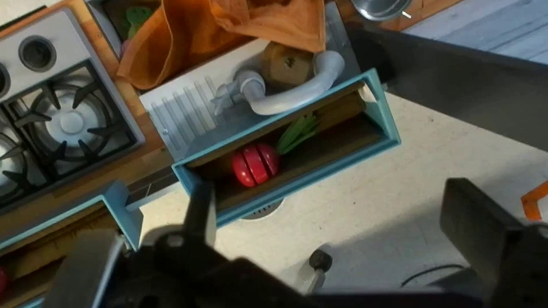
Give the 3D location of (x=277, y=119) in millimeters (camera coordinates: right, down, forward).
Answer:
(4, -40, 484)

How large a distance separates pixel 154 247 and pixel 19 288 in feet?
1.819

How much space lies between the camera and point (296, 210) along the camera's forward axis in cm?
135.5

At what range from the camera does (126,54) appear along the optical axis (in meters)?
0.604

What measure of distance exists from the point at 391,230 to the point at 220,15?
3.530 ft

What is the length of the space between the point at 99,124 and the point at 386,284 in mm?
1199

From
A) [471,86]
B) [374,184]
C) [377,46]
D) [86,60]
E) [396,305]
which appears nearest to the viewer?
[396,305]

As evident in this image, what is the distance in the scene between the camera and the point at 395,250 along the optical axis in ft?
4.754

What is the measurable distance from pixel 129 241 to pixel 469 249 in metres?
0.461

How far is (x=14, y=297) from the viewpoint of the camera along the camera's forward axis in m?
0.540

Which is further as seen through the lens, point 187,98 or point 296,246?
point 296,246

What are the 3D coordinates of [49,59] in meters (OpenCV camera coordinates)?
(-0.311, -0.130, 0.573)

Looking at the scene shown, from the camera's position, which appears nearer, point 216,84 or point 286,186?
point 286,186

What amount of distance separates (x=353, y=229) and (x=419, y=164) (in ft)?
0.987

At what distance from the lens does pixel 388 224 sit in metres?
1.416

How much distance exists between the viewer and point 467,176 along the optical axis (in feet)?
4.581

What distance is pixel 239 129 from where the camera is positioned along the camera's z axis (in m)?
0.502

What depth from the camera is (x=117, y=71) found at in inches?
23.79

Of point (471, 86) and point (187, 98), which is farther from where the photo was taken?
point (187, 98)

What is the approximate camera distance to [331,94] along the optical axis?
49.9cm

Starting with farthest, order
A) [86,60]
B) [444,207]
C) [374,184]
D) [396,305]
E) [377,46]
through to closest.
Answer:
[374,184], [86,60], [377,46], [444,207], [396,305]

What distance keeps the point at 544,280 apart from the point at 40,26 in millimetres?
631

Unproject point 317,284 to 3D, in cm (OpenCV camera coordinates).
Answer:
(14.0, 42.9, 138.3)
